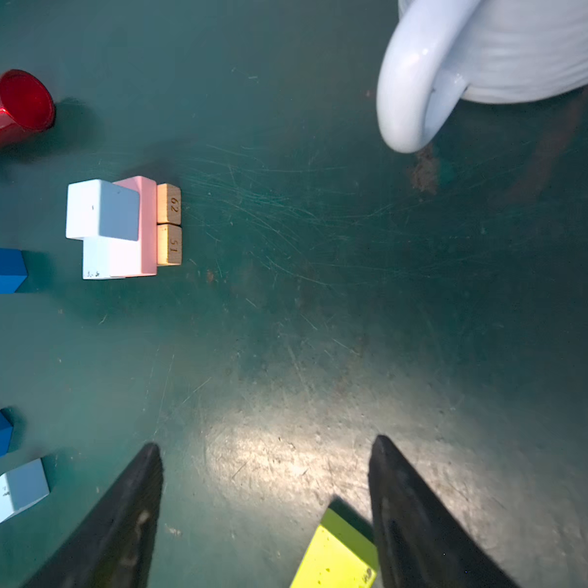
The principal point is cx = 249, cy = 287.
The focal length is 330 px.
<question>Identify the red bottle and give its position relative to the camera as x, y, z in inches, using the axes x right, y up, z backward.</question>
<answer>(-8.2, 4.9, -10.9)</answer>
